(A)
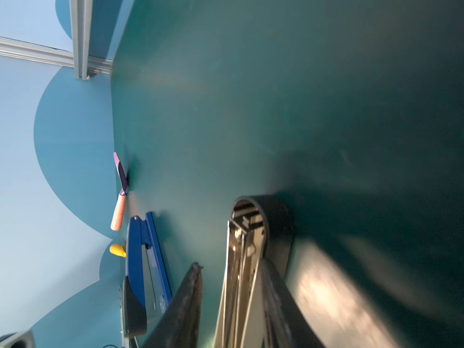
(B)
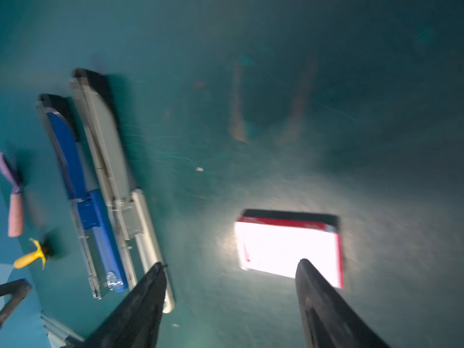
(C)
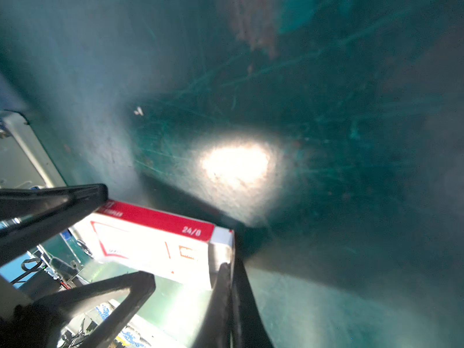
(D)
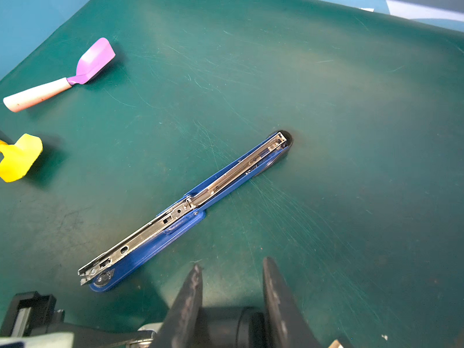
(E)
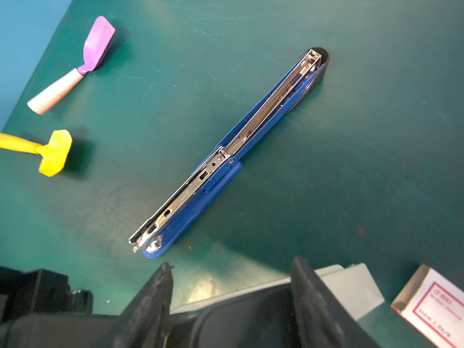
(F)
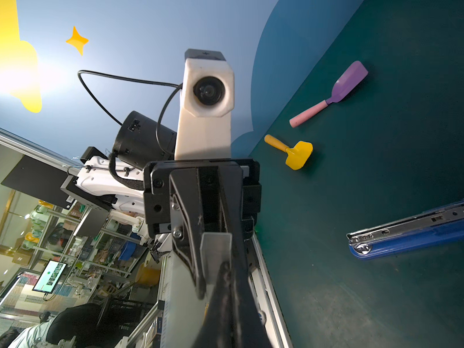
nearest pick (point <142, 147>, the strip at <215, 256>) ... The strip at <215, 256>.
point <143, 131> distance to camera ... 20.1 cm.
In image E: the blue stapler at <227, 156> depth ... 20.3 cm.
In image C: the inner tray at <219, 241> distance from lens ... 8.4 cm.
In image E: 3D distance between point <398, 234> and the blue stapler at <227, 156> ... 16.2 cm.
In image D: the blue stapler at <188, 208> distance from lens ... 22.6 cm.
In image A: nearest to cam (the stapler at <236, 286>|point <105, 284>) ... The stapler at <236, 286>.
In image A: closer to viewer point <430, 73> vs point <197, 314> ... Point <430, 73>.
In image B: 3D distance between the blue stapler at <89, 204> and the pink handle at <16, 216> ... 36.8 cm.
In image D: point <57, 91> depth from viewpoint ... 34.4 cm.
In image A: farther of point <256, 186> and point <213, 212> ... Point <213, 212>.
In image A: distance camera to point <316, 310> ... 10.3 cm.
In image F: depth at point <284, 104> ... 71.4 cm.
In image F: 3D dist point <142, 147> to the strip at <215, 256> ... 15.7 cm.
